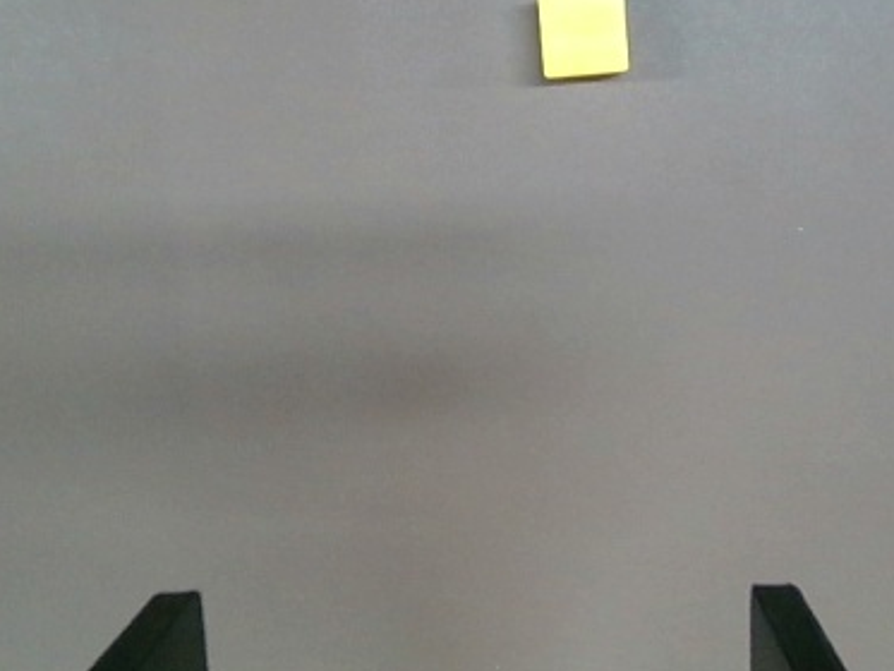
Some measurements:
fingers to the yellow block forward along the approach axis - 40 centimeters
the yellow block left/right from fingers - right: 4 centimeters
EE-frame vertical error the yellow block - up: 15 centimeters
